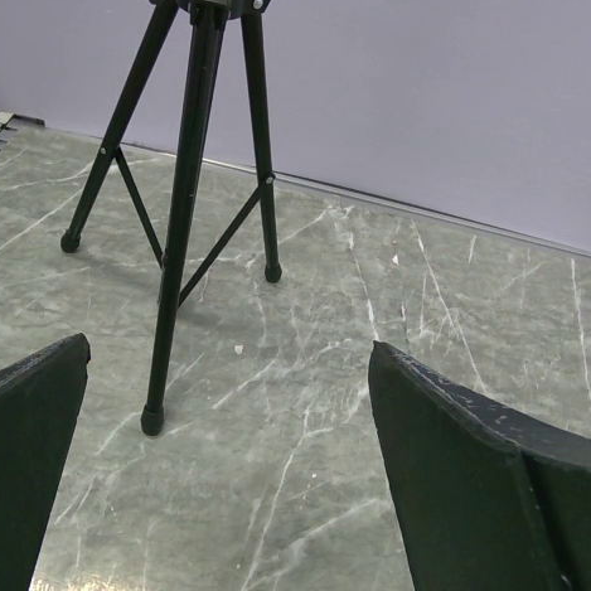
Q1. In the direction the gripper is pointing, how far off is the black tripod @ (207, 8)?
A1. 18.9 centimeters.

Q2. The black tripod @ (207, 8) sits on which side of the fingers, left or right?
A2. Left.

